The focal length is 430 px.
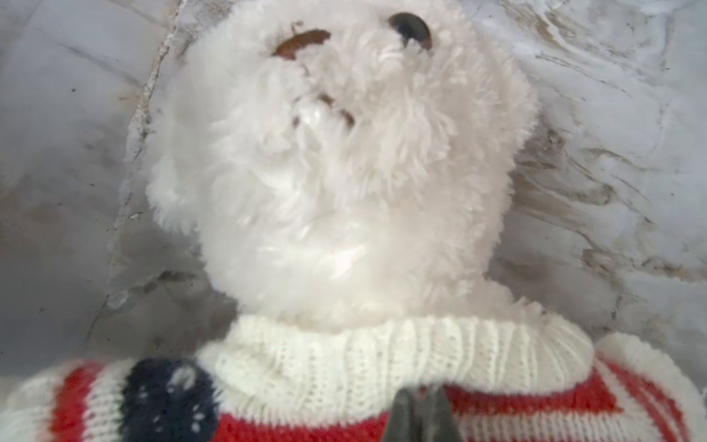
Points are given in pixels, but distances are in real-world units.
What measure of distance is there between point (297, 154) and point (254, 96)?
0.068 feet

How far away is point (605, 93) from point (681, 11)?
87mm

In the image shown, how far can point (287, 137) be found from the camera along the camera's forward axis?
116 millimetres

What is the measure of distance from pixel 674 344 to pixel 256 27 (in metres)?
0.204

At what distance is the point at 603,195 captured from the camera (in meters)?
0.199

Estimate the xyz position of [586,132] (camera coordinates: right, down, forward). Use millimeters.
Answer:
(124, -44, 211)

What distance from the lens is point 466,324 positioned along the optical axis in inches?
4.03

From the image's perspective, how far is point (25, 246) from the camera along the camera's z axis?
221 mm

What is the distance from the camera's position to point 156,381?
0.396ft

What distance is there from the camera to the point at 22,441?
0.116 meters

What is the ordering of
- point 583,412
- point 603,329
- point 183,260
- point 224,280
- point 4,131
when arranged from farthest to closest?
point 4,131, point 183,260, point 603,329, point 224,280, point 583,412

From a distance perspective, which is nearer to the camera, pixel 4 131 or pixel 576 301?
pixel 576 301

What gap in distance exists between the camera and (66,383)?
124 millimetres

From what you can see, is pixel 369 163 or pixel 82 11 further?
pixel 82 11

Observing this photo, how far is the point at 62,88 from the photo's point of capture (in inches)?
9.78

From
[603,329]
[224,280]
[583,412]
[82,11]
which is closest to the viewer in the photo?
[583,412]

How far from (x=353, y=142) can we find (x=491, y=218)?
0.145 feet

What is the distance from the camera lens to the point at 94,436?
11.5 cm

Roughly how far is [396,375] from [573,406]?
0.042 m

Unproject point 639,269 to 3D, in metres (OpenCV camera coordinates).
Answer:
(0.133, 0.022, 0.187)

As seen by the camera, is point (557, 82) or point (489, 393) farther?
point (557, 82)

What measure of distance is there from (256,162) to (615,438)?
0.106 meters

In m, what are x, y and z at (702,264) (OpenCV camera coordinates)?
(0.164, 0.020, 0.184)
